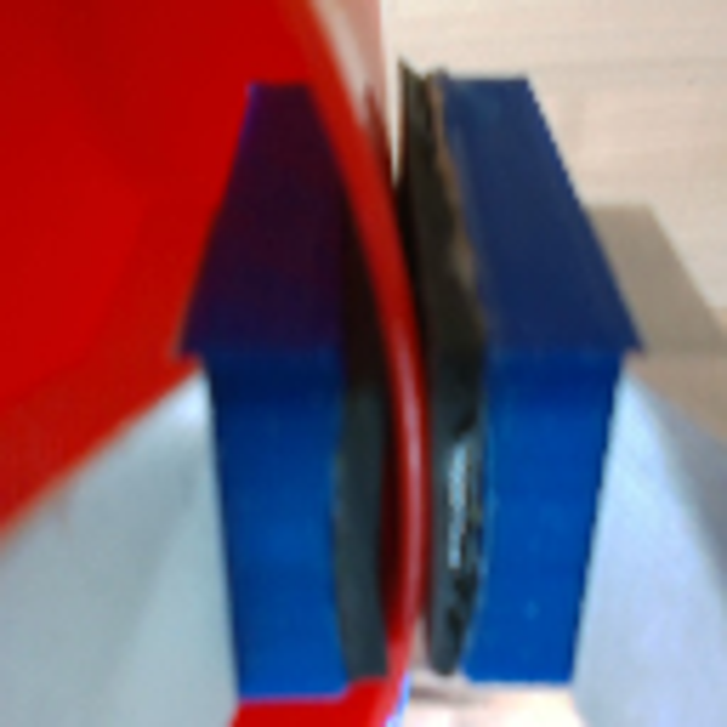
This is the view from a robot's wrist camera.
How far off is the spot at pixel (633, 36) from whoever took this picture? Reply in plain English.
Estimated at 34.2 centimeters.
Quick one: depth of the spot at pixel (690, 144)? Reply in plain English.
About 36.8 centimeters.
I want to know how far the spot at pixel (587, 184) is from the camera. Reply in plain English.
It's roughly 38.0 centimeters from the lens.
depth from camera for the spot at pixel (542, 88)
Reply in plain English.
About 35.4 centimeters from the camera.
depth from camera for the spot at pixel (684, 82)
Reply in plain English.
I'd say 35.2 centimeters.
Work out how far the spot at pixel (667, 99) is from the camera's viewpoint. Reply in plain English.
Depth: 35.6 centimeters.
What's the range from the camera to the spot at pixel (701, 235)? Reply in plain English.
Approximately 39.5 centimeters.
